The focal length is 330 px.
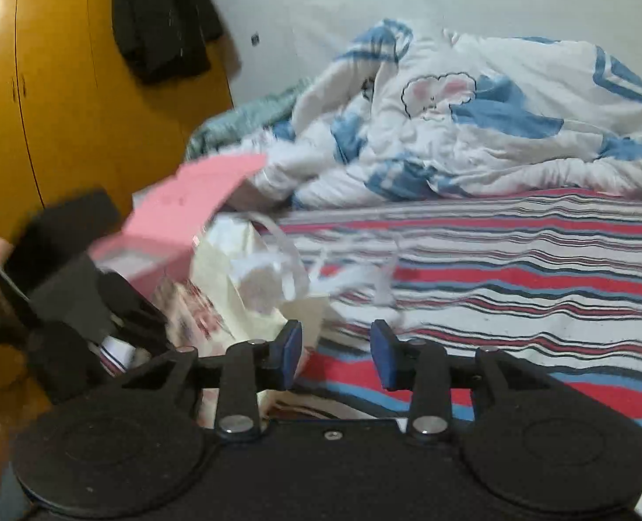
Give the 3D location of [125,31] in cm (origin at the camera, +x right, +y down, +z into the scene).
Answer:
(-91.7, -104.2, 102.1)

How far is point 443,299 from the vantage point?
0.968ft

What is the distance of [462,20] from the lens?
87.3 cm

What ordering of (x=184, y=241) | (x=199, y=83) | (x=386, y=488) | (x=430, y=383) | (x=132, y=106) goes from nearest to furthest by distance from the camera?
(x=386, y=488) → (x=430, y=383) → (x=184, y=241) → (x=132, y=106) → (x=199, y=83)

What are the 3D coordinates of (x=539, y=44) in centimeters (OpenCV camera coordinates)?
(49.2, -49.3, 49.3)

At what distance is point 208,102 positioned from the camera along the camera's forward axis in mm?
1572

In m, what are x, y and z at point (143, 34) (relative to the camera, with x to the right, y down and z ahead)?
(-0.822, -1.018, 1.054)

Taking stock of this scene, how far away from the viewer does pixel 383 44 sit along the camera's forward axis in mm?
662

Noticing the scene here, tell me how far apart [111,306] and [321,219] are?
45.9 centimetres

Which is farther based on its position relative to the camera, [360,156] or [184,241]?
[360,156]

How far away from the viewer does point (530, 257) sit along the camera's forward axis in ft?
1.030

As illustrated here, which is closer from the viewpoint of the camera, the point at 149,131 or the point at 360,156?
the point at 360,156

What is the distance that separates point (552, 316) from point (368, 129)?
61.2cm

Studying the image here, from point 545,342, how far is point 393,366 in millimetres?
185

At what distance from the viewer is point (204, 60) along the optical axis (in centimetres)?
138.6

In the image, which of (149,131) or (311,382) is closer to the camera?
(311,382)

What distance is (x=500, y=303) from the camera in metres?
0.261

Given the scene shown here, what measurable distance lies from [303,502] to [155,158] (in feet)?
5.436

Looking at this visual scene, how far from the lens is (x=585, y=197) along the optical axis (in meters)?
0.409

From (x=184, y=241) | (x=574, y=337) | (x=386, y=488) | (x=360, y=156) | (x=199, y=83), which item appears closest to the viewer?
(x=386, y=488)

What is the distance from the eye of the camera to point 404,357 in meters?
0.096

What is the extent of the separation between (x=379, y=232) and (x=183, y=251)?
1.060 feet

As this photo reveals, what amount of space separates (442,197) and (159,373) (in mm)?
601
